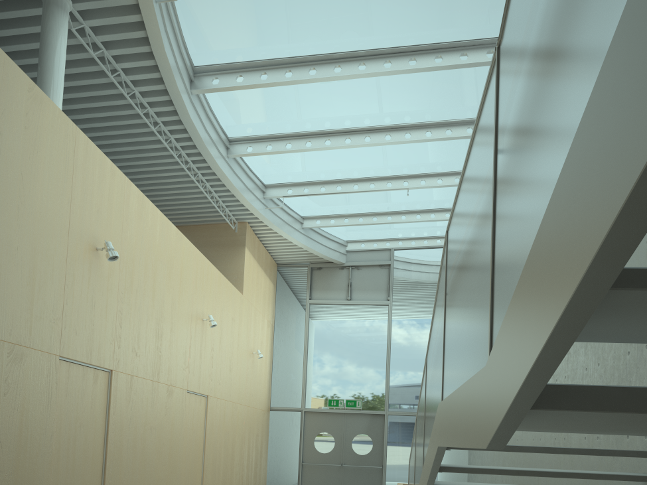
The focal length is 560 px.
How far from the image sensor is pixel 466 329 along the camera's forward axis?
226 centimetres

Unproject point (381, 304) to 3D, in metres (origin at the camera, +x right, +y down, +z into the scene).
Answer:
(1.37, 1.45, 13.56)

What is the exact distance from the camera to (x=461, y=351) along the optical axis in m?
2.35

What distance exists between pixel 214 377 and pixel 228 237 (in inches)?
127

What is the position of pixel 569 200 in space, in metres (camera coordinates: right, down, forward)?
(0.39, -0.06, 0.96)

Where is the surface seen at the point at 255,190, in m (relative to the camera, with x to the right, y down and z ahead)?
(-1.21, -0.87, 10.65)

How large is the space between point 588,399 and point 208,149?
771 cm

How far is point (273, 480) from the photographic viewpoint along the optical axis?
12.4 m

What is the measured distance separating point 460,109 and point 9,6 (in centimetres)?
558

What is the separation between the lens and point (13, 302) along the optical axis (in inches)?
171

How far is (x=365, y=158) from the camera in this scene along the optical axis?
10157 mm

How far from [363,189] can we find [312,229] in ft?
8.01

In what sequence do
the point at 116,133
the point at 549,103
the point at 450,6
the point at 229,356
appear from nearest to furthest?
1. the point at 549,103
2. the point at 450,6
3. the point at 116,133
4. the point at 229,356

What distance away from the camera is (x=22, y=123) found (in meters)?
4.76

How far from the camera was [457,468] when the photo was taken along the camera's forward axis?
3.47 m

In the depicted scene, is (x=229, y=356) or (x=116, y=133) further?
(x=229, y=356)

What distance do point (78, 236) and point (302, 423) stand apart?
8.70 meters

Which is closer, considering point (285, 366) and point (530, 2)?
point (530, 2)

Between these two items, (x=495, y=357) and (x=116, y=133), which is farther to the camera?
(x=116, y=133)

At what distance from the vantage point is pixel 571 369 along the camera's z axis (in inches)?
222

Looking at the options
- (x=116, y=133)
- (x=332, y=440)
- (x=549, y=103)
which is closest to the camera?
(x=549, y=103)

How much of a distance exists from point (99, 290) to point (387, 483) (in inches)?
353

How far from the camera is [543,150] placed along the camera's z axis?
4.09 ft
